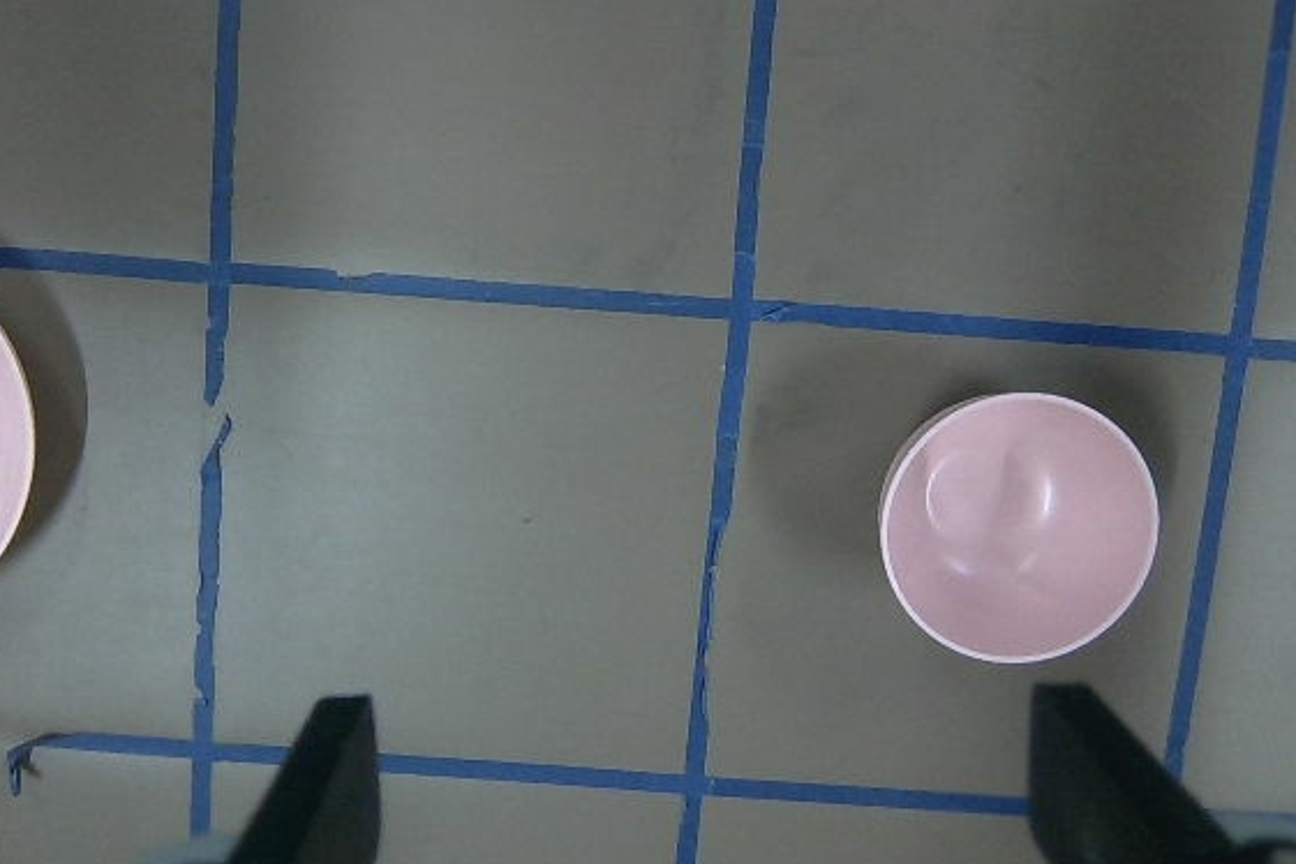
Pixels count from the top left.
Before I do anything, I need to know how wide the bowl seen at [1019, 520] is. 5 inches.
